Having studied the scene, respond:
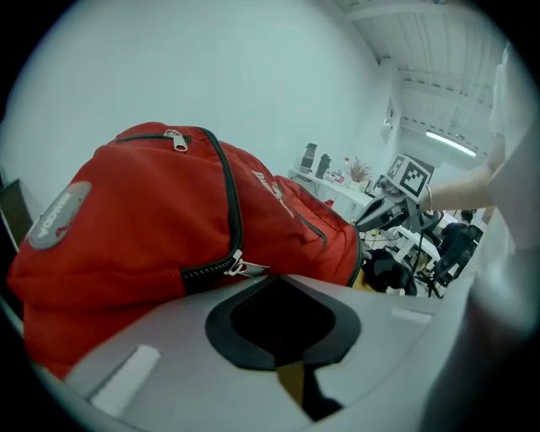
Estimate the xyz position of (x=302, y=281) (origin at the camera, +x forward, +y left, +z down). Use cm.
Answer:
(9.3, -2.4, 5.2)

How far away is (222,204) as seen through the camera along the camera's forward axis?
0.10 metres

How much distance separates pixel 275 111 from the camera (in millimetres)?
764

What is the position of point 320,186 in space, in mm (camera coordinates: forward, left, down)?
(1159, -459, -283)

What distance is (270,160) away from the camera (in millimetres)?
966

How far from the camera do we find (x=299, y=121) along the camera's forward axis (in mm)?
888

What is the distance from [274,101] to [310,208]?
0.87 metres

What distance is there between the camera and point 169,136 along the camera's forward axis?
102 millimetres

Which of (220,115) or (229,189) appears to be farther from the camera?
(220,115)

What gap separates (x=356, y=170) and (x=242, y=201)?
117.9cm

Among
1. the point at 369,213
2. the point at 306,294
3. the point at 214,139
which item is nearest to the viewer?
the point at 306,294

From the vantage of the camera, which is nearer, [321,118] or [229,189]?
[229,189]

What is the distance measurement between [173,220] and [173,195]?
1.8cm

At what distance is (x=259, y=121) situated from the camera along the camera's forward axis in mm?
757

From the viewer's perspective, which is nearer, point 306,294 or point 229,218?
point 306,294

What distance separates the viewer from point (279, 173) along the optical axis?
3.535 ft

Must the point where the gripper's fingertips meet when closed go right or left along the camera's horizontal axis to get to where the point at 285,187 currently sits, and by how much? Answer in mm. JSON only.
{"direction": "right", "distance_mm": 29}

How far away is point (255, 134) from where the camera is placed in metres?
0.80

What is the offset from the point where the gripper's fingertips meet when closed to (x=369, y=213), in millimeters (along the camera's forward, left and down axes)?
(147, -222, -57)

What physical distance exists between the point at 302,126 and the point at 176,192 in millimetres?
1171

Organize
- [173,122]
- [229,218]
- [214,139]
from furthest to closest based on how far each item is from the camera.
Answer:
1. [173,122]
2. [214,139]
3. [229,218]

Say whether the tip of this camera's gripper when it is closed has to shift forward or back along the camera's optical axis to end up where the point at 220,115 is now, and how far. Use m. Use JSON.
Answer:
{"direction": "forward", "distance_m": 0.513}

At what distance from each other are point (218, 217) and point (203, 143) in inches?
4.16

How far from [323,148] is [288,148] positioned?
46.1cm

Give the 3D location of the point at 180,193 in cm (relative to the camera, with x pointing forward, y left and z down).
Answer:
(7.5, 6.3, -1.5)

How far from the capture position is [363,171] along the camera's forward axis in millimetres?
929

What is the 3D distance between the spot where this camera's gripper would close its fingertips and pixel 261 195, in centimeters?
8.3
